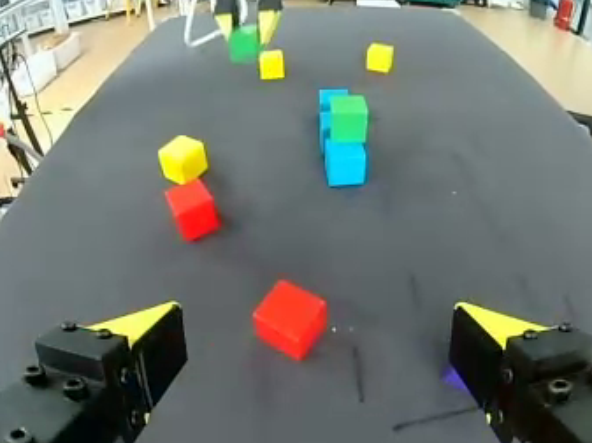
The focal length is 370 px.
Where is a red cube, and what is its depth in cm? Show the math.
Location: (192, 204)
Edges: (184, 184), (204, 235)
Size in pixels = sqrt((204 - 184)^2 + (235 - 184)^2) = 55 px
Real size: about 4.1 cm
Distance from the camera = focal length * real size / size in pixels = 370 * 4.1 / 55 = 27.6 cm
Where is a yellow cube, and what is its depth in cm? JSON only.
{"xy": [185, 155], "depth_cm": 29.9}
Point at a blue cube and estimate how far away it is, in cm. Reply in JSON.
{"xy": [345, 157], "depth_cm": 30.3}
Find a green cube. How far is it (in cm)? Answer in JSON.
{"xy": [348, 108], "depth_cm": 30.1}
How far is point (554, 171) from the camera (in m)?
0.34
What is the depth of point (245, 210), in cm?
29.3
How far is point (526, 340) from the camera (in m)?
0.07
